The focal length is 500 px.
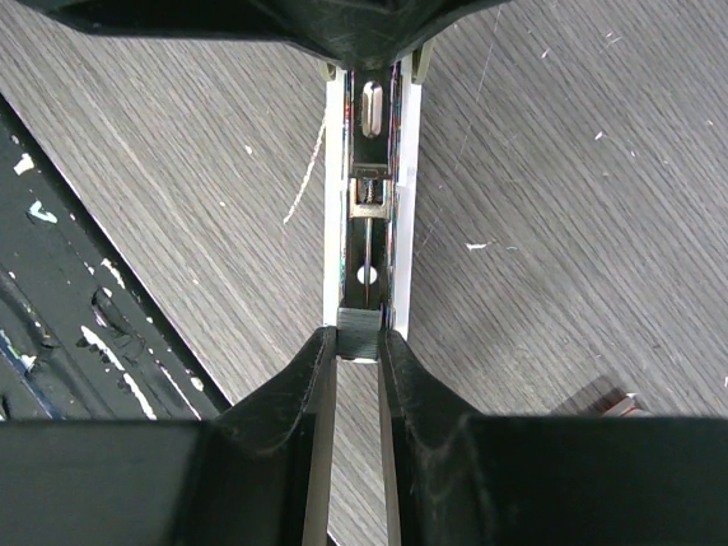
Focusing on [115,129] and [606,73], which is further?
[115,129]

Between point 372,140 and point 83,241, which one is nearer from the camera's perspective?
point 372,140

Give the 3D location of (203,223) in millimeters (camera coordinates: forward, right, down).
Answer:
(196, -63, -19)

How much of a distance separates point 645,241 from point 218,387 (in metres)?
0.171

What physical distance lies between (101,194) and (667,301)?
0.219m

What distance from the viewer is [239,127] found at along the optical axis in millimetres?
191

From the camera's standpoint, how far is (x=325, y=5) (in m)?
0.082

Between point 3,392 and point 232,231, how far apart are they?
121 mm

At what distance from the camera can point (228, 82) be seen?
19.0 cm

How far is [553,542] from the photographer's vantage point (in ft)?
0.096

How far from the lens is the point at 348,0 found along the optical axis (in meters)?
0.070

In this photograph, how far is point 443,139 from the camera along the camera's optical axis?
0.183 meters

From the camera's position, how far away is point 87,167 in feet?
0.653

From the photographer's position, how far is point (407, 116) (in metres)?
0.142

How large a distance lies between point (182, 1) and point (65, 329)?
0.179 m

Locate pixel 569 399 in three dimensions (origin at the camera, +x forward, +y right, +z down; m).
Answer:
(0.185, 0.077, 0.047)

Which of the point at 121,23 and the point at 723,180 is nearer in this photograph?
the point at 121,23

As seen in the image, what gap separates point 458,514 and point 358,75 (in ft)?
0.366

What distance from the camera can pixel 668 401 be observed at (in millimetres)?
181

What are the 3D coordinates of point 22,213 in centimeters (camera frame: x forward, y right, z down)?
(20.3, -14.0, -2.5)

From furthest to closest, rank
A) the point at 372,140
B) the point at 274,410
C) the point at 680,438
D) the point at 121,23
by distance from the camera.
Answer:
the point at 372,140
the point at 274,410
the point at 121,23
the point at 680,438

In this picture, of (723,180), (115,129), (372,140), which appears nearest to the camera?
(372,140)

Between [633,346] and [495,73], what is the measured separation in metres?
0.111
